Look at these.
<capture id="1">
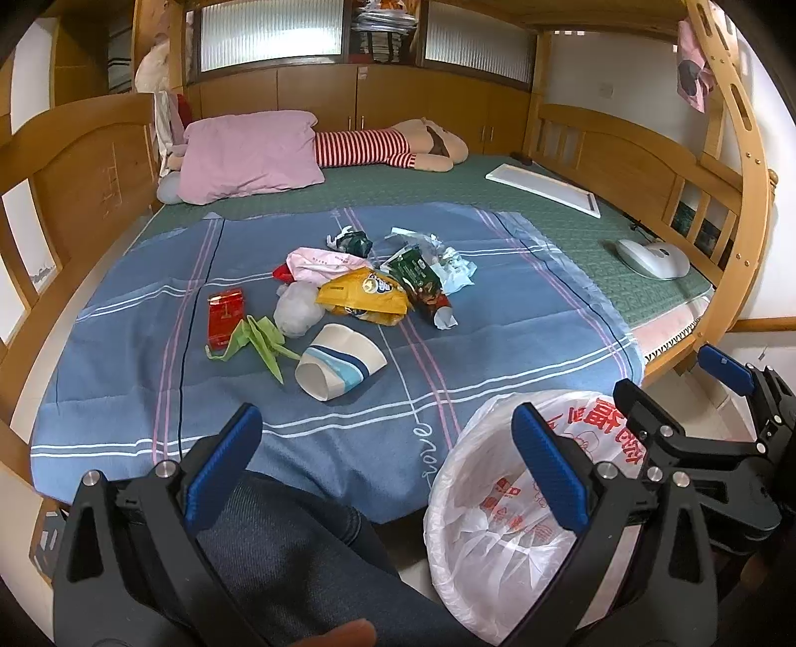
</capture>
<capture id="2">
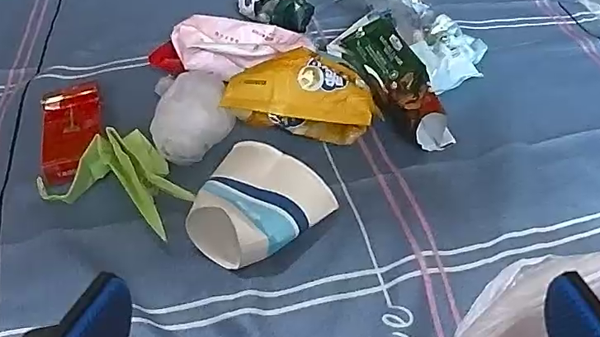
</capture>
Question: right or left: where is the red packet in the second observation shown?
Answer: left

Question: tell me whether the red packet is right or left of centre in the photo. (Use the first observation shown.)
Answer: left

